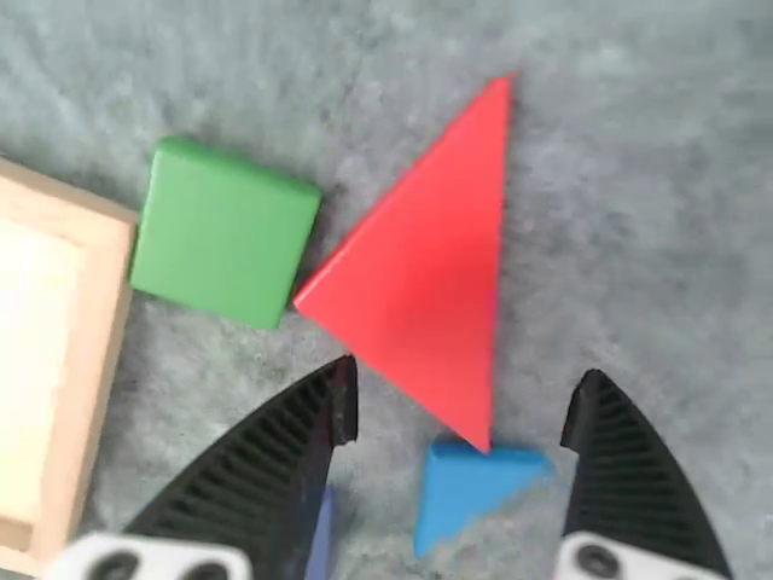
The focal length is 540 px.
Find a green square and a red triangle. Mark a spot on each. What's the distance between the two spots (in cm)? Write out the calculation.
Green square: at (220, 233), depth ≈ 12.2 cm
Red triangle: at (429, 272), depth ≈ 12.5 cm
Gap in the image plane ≈ 4.8 cm
Depth gap = 12.5 - 12.2 = 0.3 cm
Straight-line distance = √(gap in the image plane² + depth gap²) = √(4.8² + 0.3²) = 4.8 cm
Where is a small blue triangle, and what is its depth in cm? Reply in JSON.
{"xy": [471, 485], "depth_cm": 14.9}
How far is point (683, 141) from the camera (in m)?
0.11
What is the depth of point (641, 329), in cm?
13.1
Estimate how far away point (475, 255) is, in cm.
12.3
